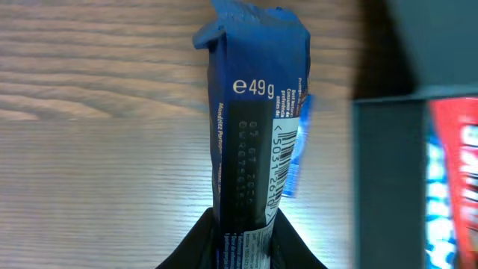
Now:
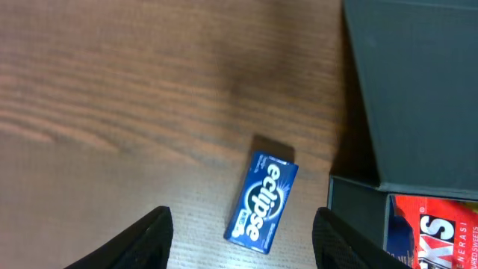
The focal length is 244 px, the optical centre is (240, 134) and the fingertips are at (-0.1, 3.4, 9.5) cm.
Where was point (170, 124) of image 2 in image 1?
[158, 76]
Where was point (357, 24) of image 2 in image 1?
out of view
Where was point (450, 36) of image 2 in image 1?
out of view
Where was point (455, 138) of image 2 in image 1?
out of view
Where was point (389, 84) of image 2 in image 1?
out of view
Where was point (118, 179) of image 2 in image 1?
[117, 146]
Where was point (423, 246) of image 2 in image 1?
[467, 160]
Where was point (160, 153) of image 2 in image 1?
[156, 110]
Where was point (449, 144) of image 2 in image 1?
out of view
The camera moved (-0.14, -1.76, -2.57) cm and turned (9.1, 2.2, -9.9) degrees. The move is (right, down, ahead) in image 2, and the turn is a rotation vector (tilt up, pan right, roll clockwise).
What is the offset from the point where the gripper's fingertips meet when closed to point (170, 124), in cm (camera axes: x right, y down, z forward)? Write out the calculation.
Same point in image 1: (158, 76)
Lens distortion: small
Without the rotation = (158, 76) rotated by (-9.1, -2.2, 9.9) degrees = (158, 101)
Shift in y = 101 - 124 = -23 px
Pixels from centre = 101 - 134 = -33 px
Depth = (focal length * move down - pixels from centre * move ahead) / shift = (244 * (-1.76) - (-33) * (-2.57)) / (-23) = (-429.44 - 84.81) / (-23) = -514.25 / (-23) = 22.4 cm
Right of the camera = (x - centre x) * depth / focal length = (170 - 240) * 22.4 / 244 = -6.4 cm
Down from the camera = (y - centre y) * depth / focal length = (124 - 134) * 22.4 / 244 = -0.9 cm
From the fingertips = (right, down, depth) - fingertips = (-6.4, -0.9, 22.4) - (-0.1, 3.4, 9.5) = (-6.3, -4.3, 12.9) cm
Would the fingertips close on that exact spot? no
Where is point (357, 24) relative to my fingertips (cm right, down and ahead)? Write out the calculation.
Same point in image 1: out of view, so can't triangulate
Depth ~ 21.4 cm
Right of the camera ~ 10.4 cm
Down from the camera ~ -9.8 cm
From the fingertips = (right, down, depth) - fingertips = (10.4, -9.8, 21.4) - (-0.1, 3.4, 9.5) = (10.5, -13.2, 11.9) cm
Would the fingertips close on that exact spot? no
